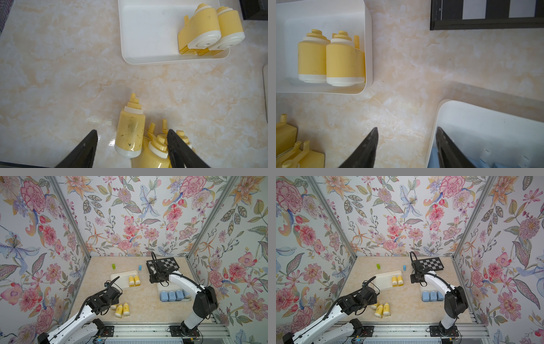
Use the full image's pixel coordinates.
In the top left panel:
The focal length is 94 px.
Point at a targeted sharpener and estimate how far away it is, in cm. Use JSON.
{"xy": [129, 138], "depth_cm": 14.6}
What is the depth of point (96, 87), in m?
0.23
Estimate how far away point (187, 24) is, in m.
0.22
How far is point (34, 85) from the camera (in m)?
0.23
